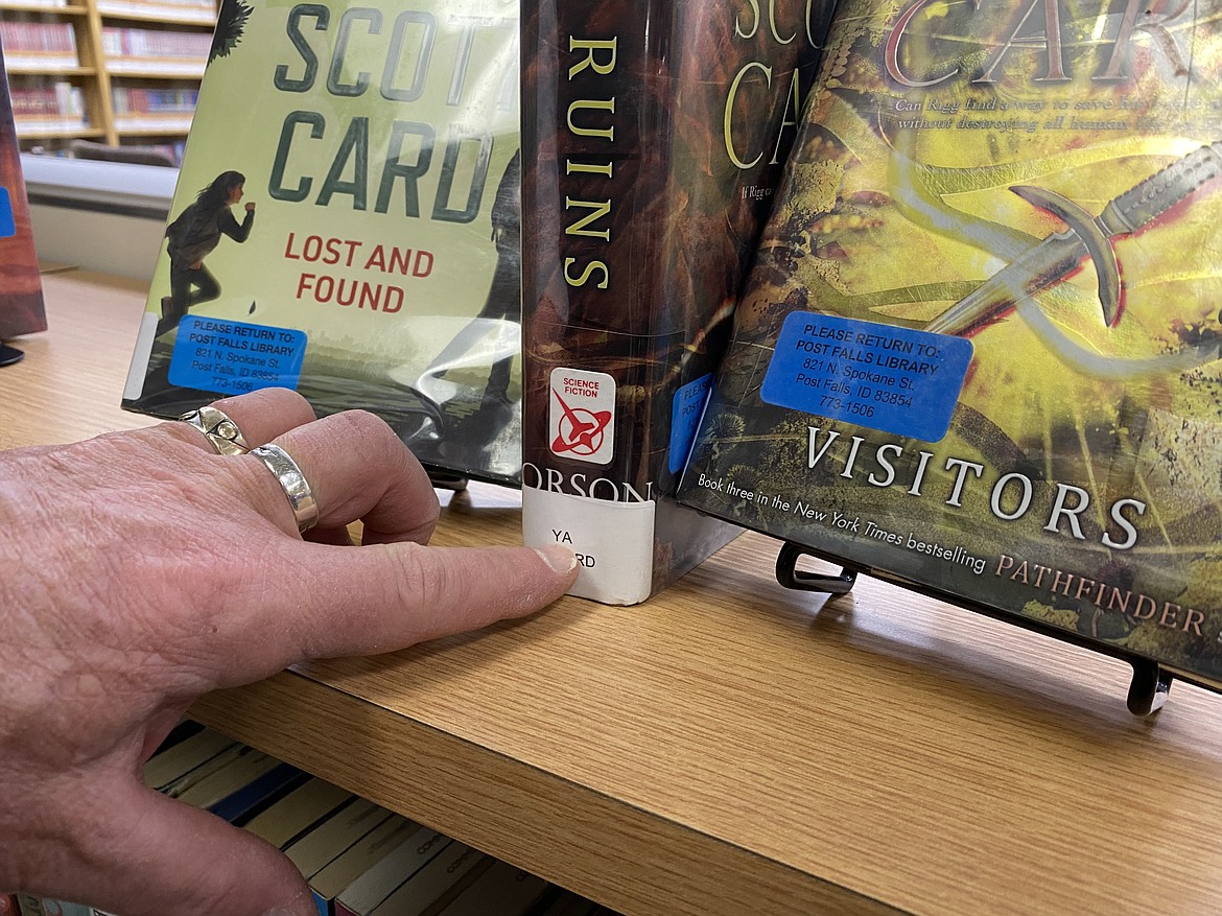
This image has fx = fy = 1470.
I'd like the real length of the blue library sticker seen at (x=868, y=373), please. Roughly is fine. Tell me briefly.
54 mm or so.
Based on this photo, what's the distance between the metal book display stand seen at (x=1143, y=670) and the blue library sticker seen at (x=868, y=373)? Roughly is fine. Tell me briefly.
Looks like 110 mm.
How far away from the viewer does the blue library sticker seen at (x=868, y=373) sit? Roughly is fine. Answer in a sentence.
The camera is 419 mm from the blue library sticker seen at (x=868, y=373).
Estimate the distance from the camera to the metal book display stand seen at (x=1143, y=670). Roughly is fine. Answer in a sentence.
Its depth is about 396 mm.
